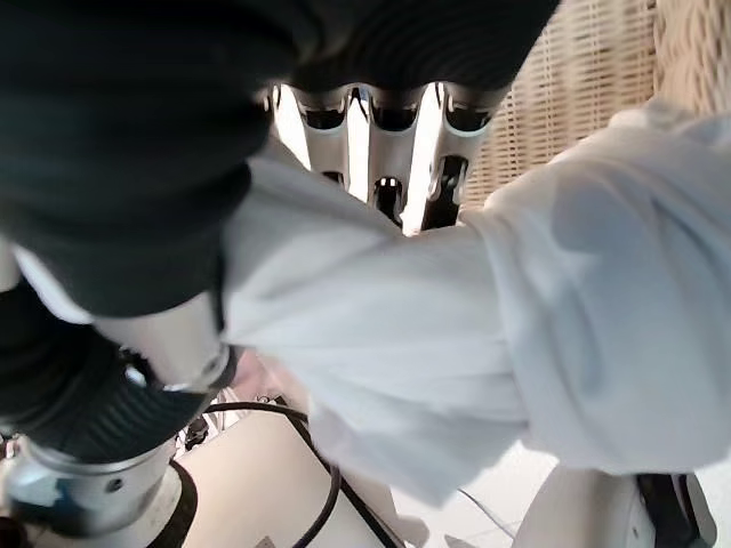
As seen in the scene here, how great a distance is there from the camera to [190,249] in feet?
0.24

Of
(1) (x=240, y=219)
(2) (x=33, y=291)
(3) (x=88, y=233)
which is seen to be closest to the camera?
(3) (x=88, y=233)

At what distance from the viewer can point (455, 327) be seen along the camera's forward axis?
0.297 ft

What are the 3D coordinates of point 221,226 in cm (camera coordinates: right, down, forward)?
(-2.6, -1.3, 7.4)

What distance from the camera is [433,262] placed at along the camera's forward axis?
0.296 ft

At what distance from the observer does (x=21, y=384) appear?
13.0 cm

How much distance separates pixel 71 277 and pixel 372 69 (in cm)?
7.6

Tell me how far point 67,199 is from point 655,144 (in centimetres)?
13.6

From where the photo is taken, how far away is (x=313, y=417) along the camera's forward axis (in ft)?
0.38

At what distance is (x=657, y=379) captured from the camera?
86 millimetres

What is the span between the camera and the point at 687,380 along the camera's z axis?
85 millimetres

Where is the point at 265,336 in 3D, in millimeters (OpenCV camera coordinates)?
(-22, 12, 95)

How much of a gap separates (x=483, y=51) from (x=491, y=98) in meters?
0.02

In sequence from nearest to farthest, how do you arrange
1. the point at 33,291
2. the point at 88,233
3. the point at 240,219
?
1. the point at 88,233
2. the point at 240,219
3. the point at 33,291

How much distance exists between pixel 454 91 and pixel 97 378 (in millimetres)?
138

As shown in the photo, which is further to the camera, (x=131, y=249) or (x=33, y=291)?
(x=33, y=291)

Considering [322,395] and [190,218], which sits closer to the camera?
[190,218]

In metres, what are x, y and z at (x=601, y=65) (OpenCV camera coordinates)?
(0.187, -0.167, 0.266)

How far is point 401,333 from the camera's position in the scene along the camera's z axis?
91 millimetres

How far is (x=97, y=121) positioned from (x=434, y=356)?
0.08 meters

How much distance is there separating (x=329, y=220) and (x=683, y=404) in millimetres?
97

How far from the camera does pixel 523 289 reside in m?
0.09

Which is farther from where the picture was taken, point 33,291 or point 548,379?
point 33,291
